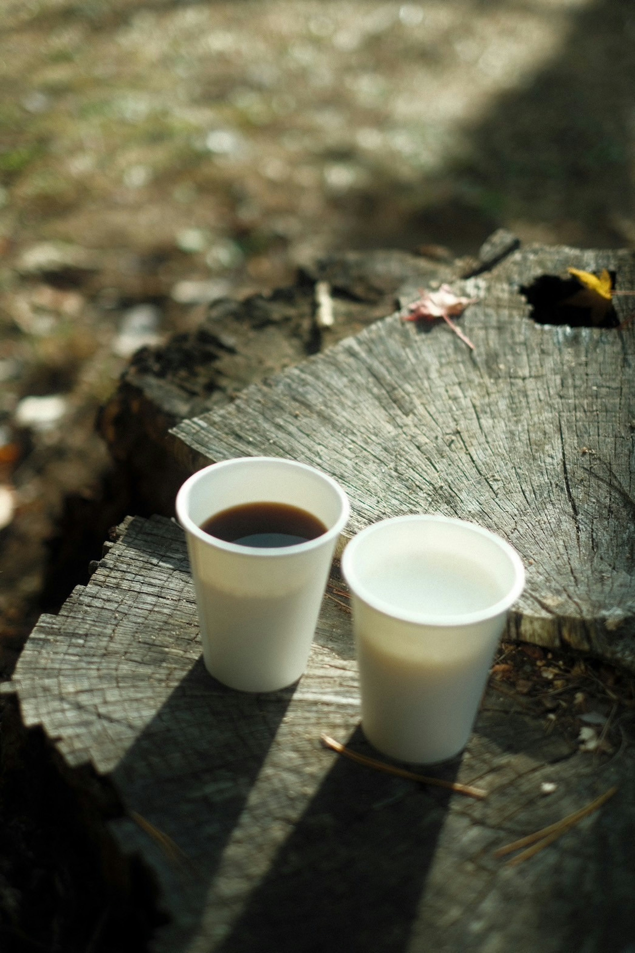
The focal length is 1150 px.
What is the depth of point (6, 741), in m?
0.51
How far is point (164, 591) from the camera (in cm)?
52.2
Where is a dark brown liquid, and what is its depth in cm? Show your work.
Position in the image: (264, 525)
Edges: (203, 524), (326, 527)
Span in pixels = √((326 − 203)² + (527 − 524)²) = 123 px
Actual span ≈ 5.2 cm
Distance from the camera = focal length × actual span / span in pixels = 1150 × 5.2 / 123 = 48.6 cm
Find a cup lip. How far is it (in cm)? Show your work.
Position in the image: (428, 616)
Edges: (341, 566), (524, 585)
Span in pixels = √((524 − 341)² + (585 − 566)²) = 184 px
Actual span ≈ 6.7 cm
Distance from the camera = focal length × actual span / span in pixels = 1150 × 6.7 / 184 = 41.9 cm
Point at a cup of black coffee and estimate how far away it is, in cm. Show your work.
Position in the image: (260, 563)
Edges: (254, 691), (266, 456)
Span in pixels = √((266 − 254)² + (691 − 456)²) = 235 px
Actual span ≈ 9.6 cm
Distance from the camera = focal length × actual span / span in pixels = 1150 × 9.6 / 235 = 47.0 cm
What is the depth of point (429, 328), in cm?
65.0
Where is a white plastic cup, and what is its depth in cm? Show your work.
Position in the image: (427, 629)
Edges: (412, 760), (439, 516)
Span in pixels = √((439 − 412)² + (760 − 516)²) = 245 px
Actual span ≈ 9.5 cm
Distance from the camera = focal length × actual span / span in pixels = 1150 × 9.5 / 245 = 44.6 cm
